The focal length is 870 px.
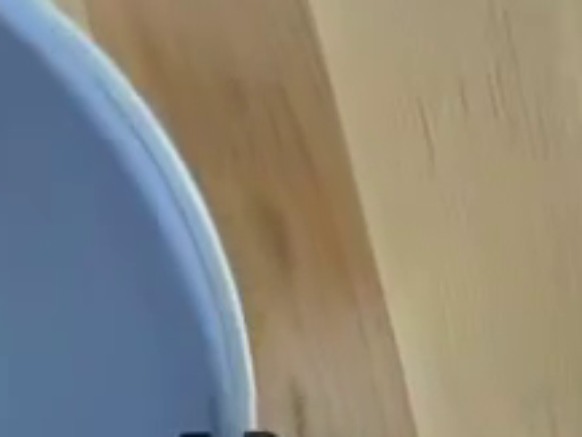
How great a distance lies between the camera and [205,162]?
0.617 ft

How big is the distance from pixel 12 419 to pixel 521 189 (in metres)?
0.11

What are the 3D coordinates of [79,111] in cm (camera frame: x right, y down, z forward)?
(-2.7, -1.4, 11.0)

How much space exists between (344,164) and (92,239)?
8.0cm

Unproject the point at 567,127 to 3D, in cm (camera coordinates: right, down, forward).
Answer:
(5.3, -1.7, 18.4)

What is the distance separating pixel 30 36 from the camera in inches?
4.29

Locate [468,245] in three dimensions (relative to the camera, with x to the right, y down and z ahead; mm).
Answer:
(35, 6, 188)

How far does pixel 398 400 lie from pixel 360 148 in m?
0.06

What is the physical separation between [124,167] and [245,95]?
3.07 inches

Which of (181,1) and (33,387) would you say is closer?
(33,387)

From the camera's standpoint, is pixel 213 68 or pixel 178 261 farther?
pixel 213 68

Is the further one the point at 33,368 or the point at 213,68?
the point at 213,68

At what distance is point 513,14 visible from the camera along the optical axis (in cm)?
18.2

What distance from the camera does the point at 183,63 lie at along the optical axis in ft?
0.61

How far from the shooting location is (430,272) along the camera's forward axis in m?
0.19

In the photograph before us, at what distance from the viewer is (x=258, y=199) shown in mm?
188

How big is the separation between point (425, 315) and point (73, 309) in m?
0.09

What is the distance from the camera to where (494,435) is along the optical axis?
0.19 m

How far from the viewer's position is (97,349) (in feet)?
0.39

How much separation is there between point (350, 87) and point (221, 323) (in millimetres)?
87

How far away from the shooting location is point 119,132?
11.1 cm
